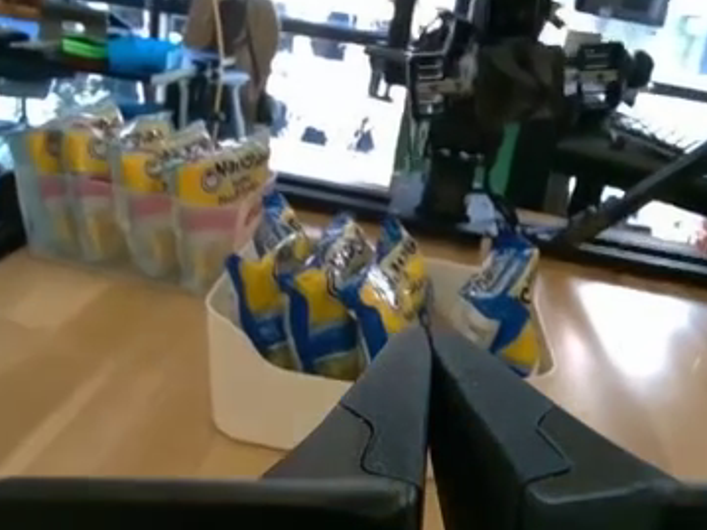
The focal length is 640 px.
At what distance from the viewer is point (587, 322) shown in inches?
23.51

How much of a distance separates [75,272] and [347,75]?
310.3cm

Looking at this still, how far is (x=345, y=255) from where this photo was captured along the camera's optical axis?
1.266 feet

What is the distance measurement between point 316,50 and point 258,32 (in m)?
0.598

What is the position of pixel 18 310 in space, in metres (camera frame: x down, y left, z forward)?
(0.033, 0.246, 0.472)

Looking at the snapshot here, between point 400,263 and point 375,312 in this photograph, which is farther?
point 400,263

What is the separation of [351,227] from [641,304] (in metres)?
0.379

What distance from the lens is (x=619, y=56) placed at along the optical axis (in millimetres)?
535

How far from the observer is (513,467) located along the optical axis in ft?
0.202

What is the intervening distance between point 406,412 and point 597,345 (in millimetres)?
530

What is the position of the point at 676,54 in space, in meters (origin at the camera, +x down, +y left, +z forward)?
(-1.148, -1.761, 3.381)

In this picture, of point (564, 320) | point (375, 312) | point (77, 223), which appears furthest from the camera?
point (564, 320)

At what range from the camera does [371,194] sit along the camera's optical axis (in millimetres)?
797

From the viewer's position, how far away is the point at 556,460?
0.205ft

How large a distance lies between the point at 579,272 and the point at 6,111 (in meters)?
3.695

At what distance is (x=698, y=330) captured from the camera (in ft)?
2.044

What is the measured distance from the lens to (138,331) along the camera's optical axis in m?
0.471

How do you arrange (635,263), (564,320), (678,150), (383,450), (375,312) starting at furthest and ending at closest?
(678,150)
(635,263)
(564,320)
(375,312)
(383,450)

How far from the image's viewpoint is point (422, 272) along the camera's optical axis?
1.400 ft

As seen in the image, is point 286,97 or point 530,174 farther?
point 286,97

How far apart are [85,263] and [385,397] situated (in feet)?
1.684

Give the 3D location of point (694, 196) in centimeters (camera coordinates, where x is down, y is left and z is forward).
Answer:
(-10.9, -54.0, 99.3)
